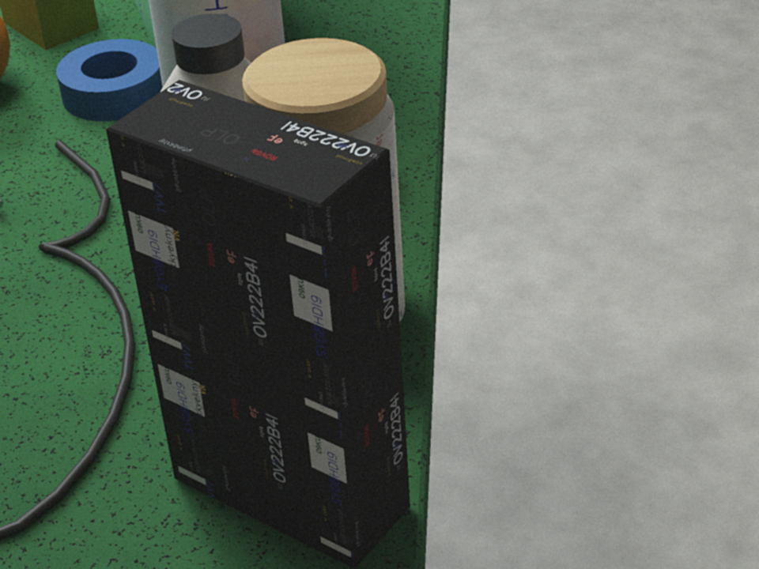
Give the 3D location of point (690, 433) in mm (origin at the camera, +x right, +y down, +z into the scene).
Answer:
(342, 164, 1624)

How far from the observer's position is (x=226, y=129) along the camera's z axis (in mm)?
491

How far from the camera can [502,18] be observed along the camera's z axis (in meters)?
2.40

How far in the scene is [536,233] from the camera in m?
1.93

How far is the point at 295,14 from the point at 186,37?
0.29m

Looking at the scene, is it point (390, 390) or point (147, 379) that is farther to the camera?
point (147, 379)

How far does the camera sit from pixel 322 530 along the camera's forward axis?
0.56 metres

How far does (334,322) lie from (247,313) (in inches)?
1.50

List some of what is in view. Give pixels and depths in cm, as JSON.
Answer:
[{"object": "box", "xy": [269, 312], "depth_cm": 49.9}]

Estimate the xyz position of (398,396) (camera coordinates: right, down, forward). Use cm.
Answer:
(0.7, 4.1, 54.0)

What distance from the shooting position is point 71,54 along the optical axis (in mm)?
846

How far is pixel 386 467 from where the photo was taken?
551mm

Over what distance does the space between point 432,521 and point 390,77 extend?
0.79m

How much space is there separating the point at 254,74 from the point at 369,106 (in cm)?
5.0

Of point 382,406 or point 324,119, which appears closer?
point 382,406

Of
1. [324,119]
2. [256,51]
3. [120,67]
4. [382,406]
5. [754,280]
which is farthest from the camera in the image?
[754,280]

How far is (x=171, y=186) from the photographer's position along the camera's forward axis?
49.2 centimetres

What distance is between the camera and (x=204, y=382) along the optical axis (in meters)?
0.55
